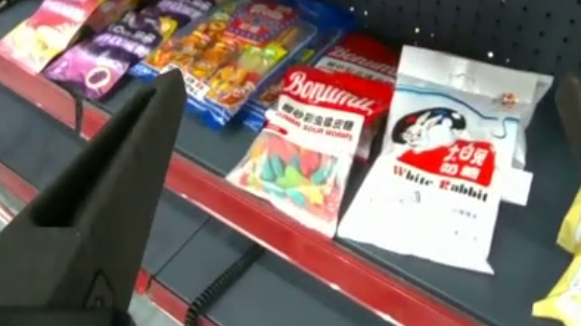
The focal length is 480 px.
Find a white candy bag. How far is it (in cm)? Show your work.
Pixel: (446, 170)
Endpoints: (383, 141), (530, 178)
Span in the image = sqrt((530 - 383)**2 + (178 - 141)**2) = 152 px
Real span ~ 14.0 cm
Distance = focal length * real span / span in the image = 480 * 14.0 / 152 = 44.2 cm
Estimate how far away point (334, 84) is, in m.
0.51
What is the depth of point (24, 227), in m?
0.08
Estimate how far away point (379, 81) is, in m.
0.55
